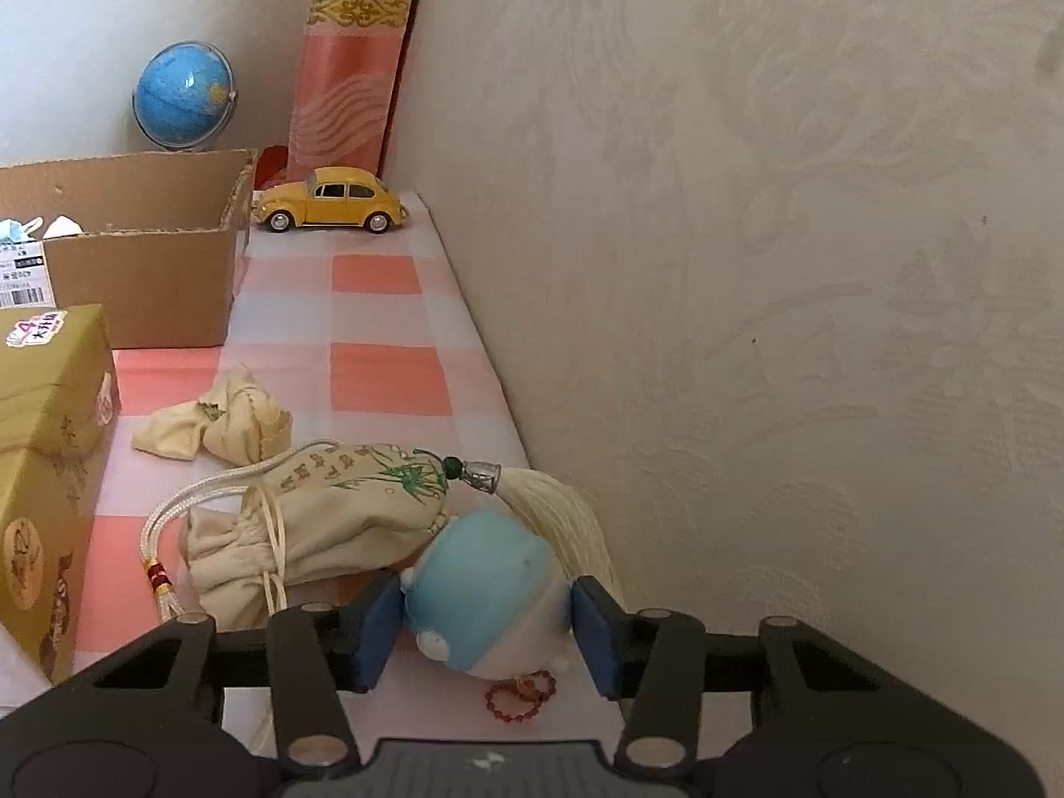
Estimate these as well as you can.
Operator: I'd like the distance from the camera to the yellow toy car at (335, 197). I need it in inches. No need to be exact.
Robot: 15
Operator: Test: the small blue-and-white plush at (489, 610) width greater than 1 inch? True or false?
Robot: true
Operator: Depth estimate for the cream drawstring pouch at (356, 510), please. I need it in inches. No need to be exact.
Robot: 6
Operator: Which one is closer to the lens, the small blue-and-white plush at (489, 610) or the globe at (185, 90), in this image?
Robot: small blue-and-white plush
